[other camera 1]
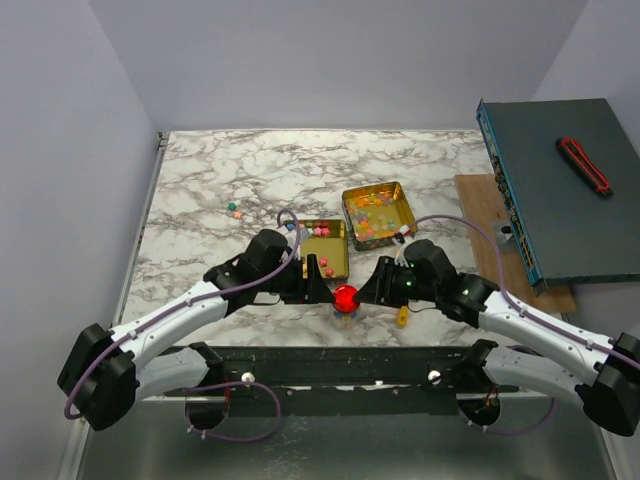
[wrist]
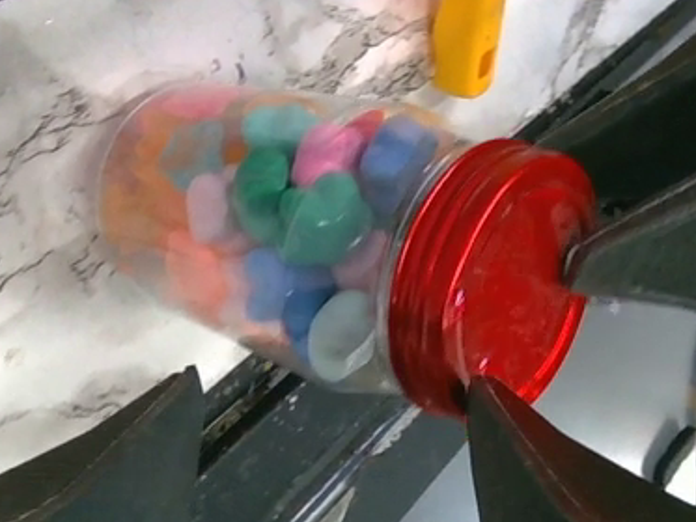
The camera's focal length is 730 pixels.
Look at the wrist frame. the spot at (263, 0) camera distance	25 centimetres
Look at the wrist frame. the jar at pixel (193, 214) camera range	19 centimetres
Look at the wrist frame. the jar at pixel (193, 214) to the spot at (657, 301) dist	11 centimetres
